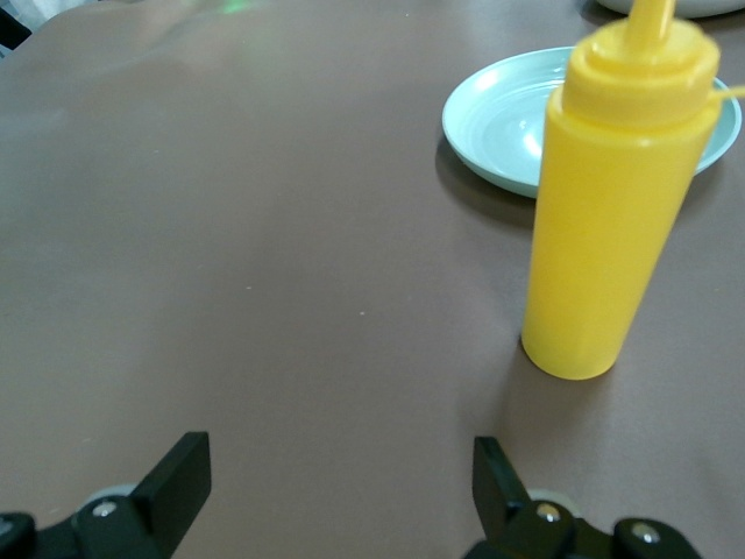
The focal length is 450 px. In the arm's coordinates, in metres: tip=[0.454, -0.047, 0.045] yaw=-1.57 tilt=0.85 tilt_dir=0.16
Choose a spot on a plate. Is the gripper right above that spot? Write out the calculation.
Plate: pixel (492, 113)
Spot straight below the gripper: (371, 488)
Error right in the image ≈ 0.106 m
Error up in the image ≈ 0.287 m
Image right, in the arm's axes = (cos(yaw), sin(yaw)) = (cos(-1.57), sin(-1.57)) = (0.001, -1.000)
Image up, in the arm's axes = (-sin(yaw), cos(yaw)) = (1.000, 0.001)
Move = error right · image right + error up · image up = 0.106 · (0.001, -1.000) + 0.287 · (1.000, 0.001) = (0.287, -0.106) m
Goal = tip + move = (0.454, -0.047) + (0.287, -0.106) = (0.741, -0.153) m
Length of the move = √(0.287² + (-0.106)²) = 0.306 m
Lined up (within 0.02 m)? 0.306 ≥ 0.02, so no
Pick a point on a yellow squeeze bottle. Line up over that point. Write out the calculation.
Yellow squeeze bottle: pixel (632, 115)
Spot straight below the gripper: (371, 488)
Error right in the image ≈ 0.097 m
Error up in the image ≈ 0.048 m
Image right, in the arm's axes = (cos(yaw), sin(yaw)) = (cos(-1.57), sin(-1.57)) = (0.001, -1.000)
Image up, in the arm's axes = (-sin(yaw), cos(yaw)) = (1.000, 0.001)
Move = error right · image right + error up · image up = 0.097 · (0.001, -1.000) + 0.048 · (1.000, 0.001) = (0.048, -0.097) m
Goal = tip + move = (0.454, -0.047) + (0.048, -0.097) = (0.502, -0.144) m
Length of the move = √(0.048² + (-0.097)²) = 0.108 m
Lined up already (within 0.02 m)? 0.108 ≥ 0.02, so no
